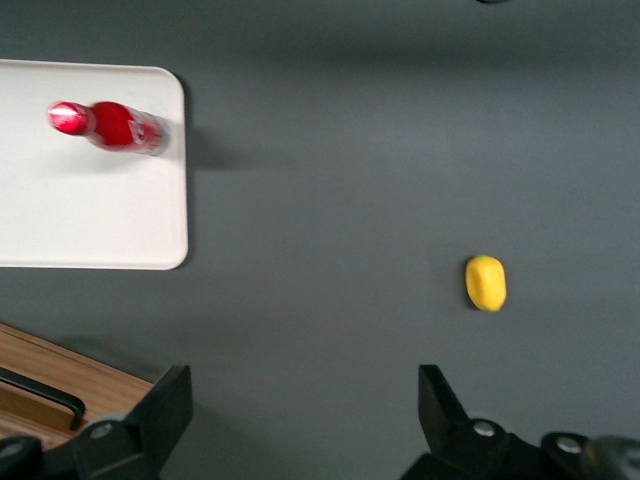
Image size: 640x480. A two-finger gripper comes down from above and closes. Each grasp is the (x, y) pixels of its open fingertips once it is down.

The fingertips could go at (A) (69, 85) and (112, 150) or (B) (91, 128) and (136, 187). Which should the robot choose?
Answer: A

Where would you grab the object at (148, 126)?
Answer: [[91, 151], [98, 97]]

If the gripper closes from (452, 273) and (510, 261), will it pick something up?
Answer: Yes

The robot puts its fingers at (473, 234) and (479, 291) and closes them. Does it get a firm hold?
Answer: No

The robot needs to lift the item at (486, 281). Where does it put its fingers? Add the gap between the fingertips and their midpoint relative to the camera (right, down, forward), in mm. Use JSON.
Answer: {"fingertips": [[453, 283], [511, 278]], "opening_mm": 89, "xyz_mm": [232, 60, 563]}

